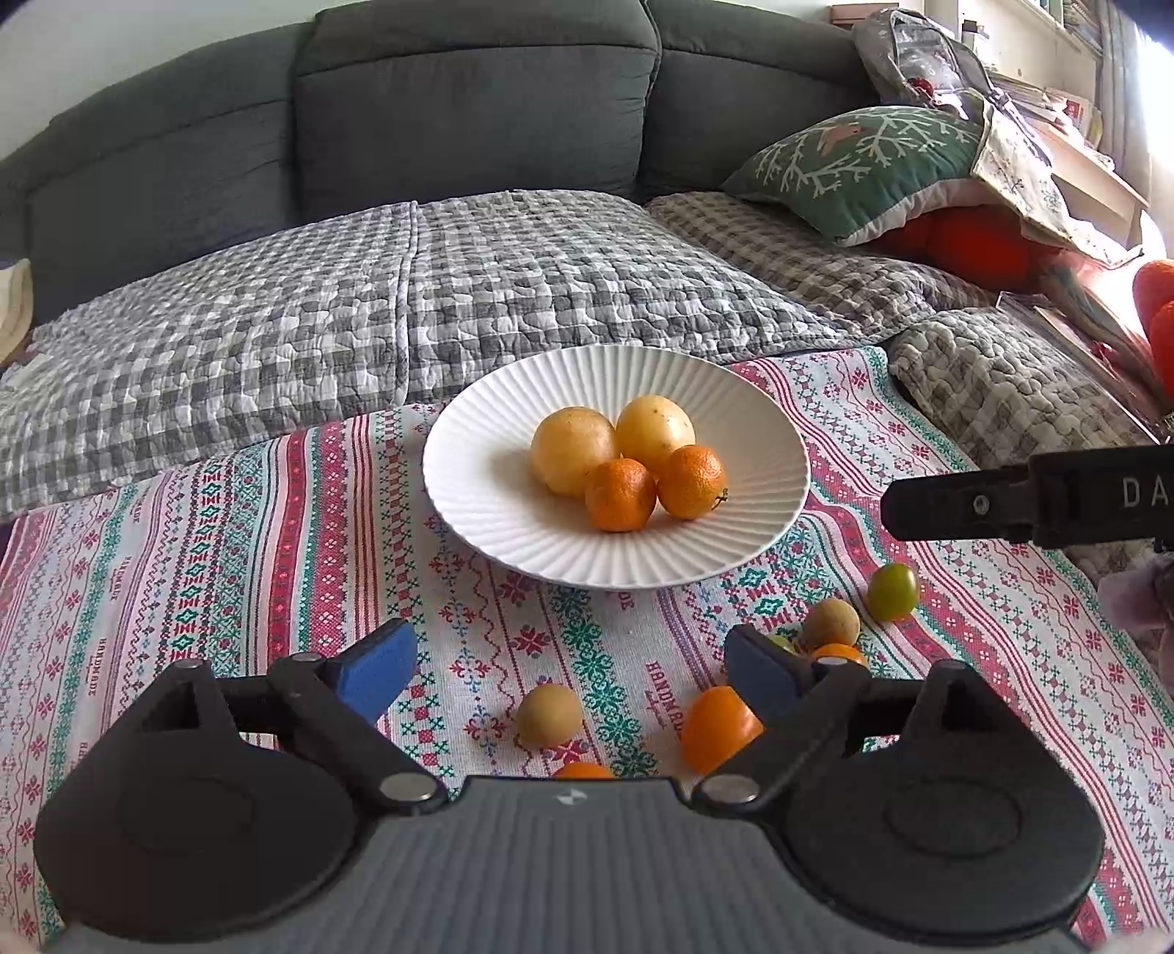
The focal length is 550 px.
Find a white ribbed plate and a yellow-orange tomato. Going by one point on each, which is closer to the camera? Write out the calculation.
White ribbed plate: pixel (478, 481), depth ~ 29.9 cm
Yellow-orange tomato: pixel (585, 766), depth ~ 18.6 cm
Comparison: 18.6 < 29.9
Closer: yellow-orange tomato
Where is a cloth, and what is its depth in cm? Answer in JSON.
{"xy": [258, 555], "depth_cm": 28.1}
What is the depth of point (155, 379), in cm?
34.5
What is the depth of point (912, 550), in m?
0.28
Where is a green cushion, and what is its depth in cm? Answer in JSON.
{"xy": [858, 173], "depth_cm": 46.2}
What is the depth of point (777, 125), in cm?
74.6
